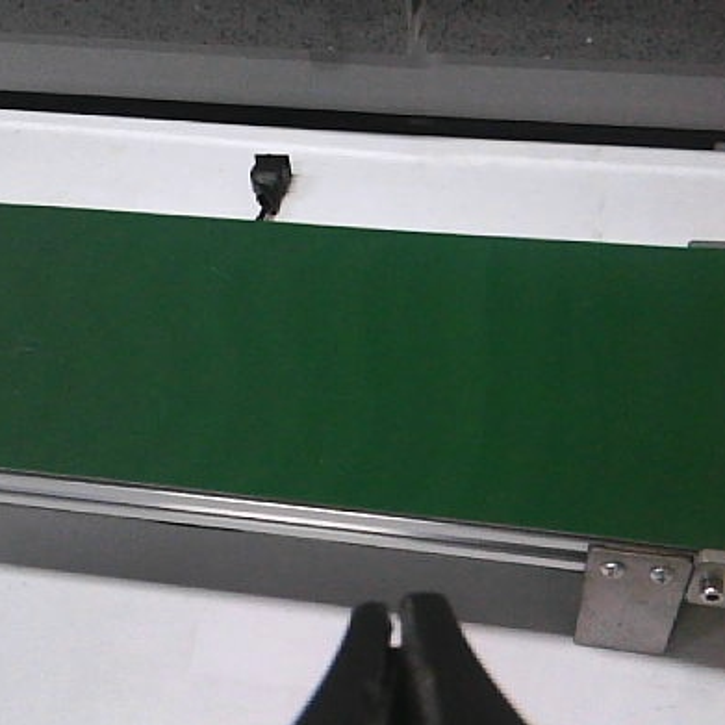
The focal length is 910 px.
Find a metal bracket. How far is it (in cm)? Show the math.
Location: (633, 594)
Edge pixels: (583, 593), (680, 607)
Apparent span = √((680 − 583)² + (607 − 593)²) = 98 px
True span ≈ 3.3 cm
Distance = focal length × true span / apparent span = 910 × 3.3 / 98 = 30.6 cm
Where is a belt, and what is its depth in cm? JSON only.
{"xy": [362, 373], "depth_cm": 35.1}
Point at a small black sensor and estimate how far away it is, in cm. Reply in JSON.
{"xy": [269, 180], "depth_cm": 53.2}
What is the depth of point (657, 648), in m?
0.338
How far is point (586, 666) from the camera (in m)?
0.343
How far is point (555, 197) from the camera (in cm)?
52.3
